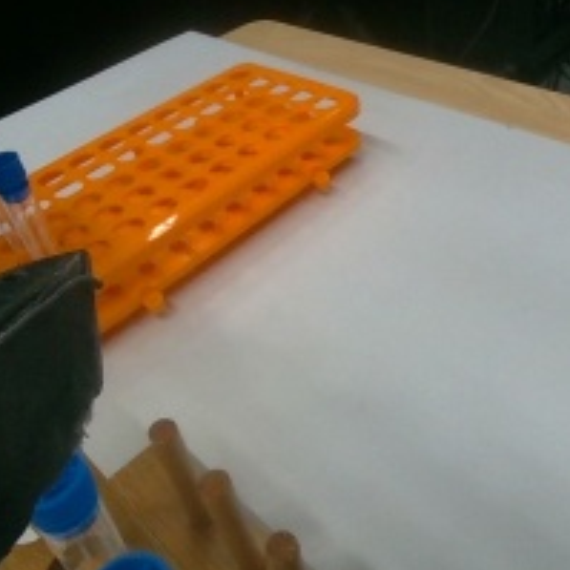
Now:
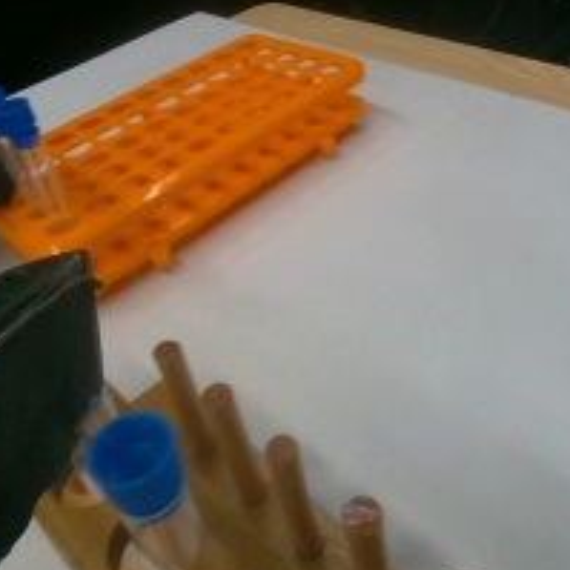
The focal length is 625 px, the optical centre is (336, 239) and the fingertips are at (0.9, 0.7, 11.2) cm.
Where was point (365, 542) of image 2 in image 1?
out of view
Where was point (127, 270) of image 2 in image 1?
[120, 317]
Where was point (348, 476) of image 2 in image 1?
[346, 544]
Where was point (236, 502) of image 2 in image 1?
out of view
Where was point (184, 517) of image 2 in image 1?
out of view
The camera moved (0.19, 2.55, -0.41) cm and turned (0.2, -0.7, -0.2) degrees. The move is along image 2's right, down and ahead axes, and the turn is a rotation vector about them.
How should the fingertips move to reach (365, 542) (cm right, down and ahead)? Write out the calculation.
Match in image 1: out of view, so can't triangulate
Estimated depth ≈ 15.4 cm
Right of the camera = (x - centre x) · depth / focal length = (365 - 336) · 15.4 / 625 = 0.7 cm
Down from the camera = (y - centre y) · depth / focal length = (542 - 239) · 15.4 / 625 = 7.5 cm
From the fingertips = (right, down, depth) - fingertips = (0.7, 7.5, 15.4) - (0.9, 0.7, 11.2) = (-0.2, 6.8, 4.2) cm
Between the fingers? no
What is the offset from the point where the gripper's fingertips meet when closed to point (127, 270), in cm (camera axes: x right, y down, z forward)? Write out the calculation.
Match in image 1: (120, 317)
Lens distortion: small
Corrected for the turn = (120, 317) rotated by (-0.2, 0.7, 0.2) degrees = (128, 318)
Shift in y = 318 - 270 = 48 px
Pixels from centre = 318 - 239 = 79 px
Depth = (focal length · move down - pixels from centre · move ahead) / shift = (625 · 2.55 - 79 · (-0.41)) / 48 = (1593.75 - (-32.39)) / 48 = 1626.14 / 48 = 33.9 cm
Right of the camera = (x - centre x) · depth / focal length = (127 - 336) · 33.9 / 625 = -11.3 cm
Down from the camera = (y - centre y) · depth / focal length = (270 - 239) · 33.9 / 625 = 1.7 cm
From the fingertips = (right, down, depth) - fingertips = (-11.3, 1.7, 33.9) - (0.9, 0.7, 11.2) = (-12.2, 1.0, 22.7) cm
Between the fingers? no
